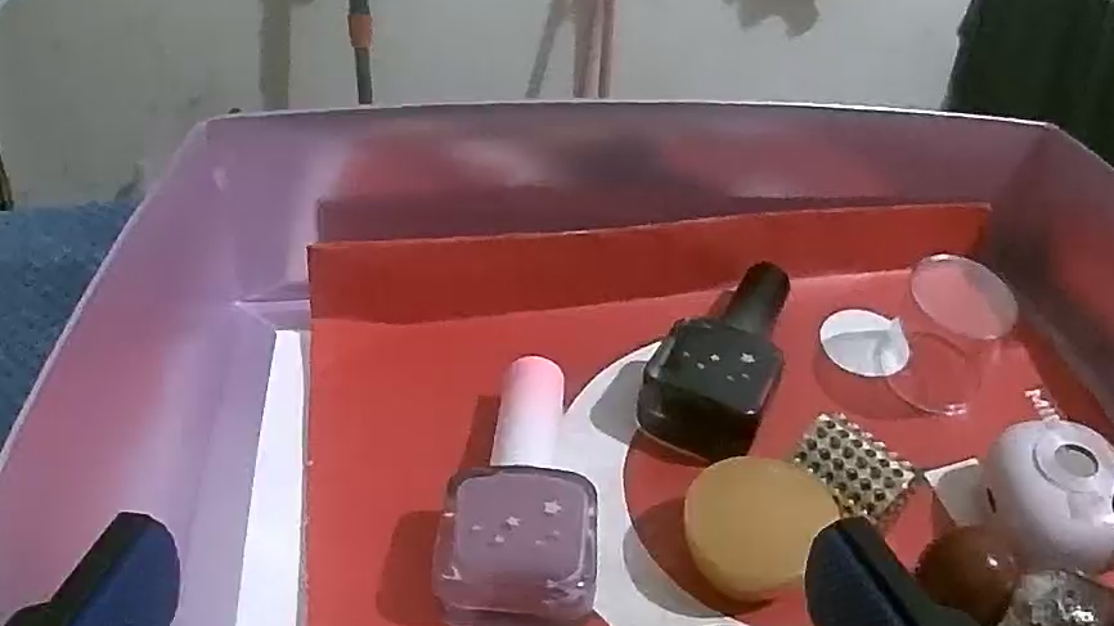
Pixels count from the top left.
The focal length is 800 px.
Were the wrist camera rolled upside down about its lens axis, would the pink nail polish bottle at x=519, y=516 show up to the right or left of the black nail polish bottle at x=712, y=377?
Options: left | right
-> right
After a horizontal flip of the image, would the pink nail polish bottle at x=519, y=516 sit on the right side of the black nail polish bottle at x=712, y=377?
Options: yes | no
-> yes
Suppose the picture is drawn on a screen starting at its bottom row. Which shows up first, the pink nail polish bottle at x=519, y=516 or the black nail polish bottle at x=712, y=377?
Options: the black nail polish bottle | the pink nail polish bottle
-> the pink nail polish bottle
